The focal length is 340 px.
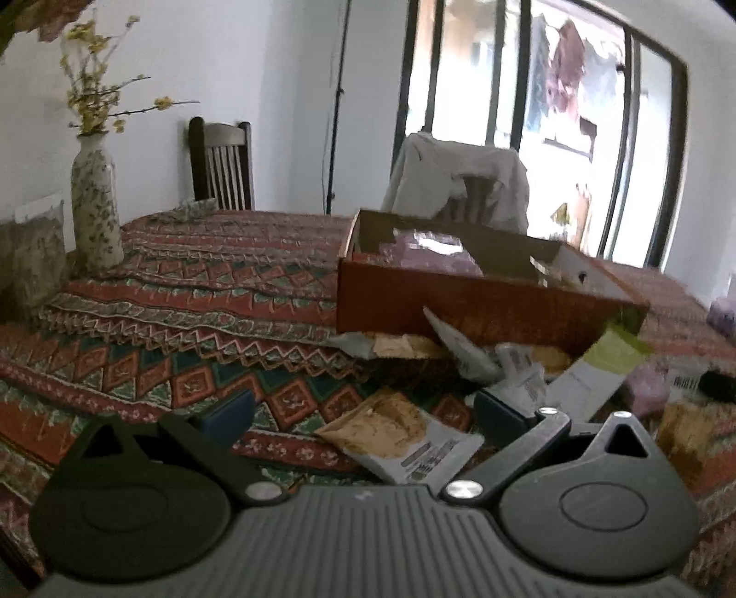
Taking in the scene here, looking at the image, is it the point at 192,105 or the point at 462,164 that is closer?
the point at 192,105

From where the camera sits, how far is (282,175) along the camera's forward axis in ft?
5.63

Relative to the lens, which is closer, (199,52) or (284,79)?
(199,52)

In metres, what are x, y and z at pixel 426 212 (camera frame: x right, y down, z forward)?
(0.223, -0.345, 1.225)

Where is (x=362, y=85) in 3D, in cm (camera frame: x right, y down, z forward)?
(-1.6, -124.6, 166.2)

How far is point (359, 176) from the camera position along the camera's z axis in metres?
1.88

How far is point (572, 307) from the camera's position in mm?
275

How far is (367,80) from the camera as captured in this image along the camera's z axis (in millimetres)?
1652

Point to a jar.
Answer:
(32, 257)

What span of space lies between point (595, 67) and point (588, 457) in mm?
3559

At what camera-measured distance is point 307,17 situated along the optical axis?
4.712ft

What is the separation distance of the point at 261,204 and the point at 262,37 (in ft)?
2.46

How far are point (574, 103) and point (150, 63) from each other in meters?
3.35

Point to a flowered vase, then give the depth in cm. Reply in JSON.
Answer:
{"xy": [94, 215], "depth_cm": 34.0}

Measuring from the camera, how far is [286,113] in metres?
1.55

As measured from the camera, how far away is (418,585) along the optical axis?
3.6 centimetres

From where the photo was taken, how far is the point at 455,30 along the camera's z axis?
1723mm

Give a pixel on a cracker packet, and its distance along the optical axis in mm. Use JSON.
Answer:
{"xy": [400, 436], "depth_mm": 190}

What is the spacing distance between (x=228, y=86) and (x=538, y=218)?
363.5 centimetres

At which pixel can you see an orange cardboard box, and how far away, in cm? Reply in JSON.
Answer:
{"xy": [460, 303], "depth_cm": 27.7}

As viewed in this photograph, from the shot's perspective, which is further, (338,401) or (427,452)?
(338,401)
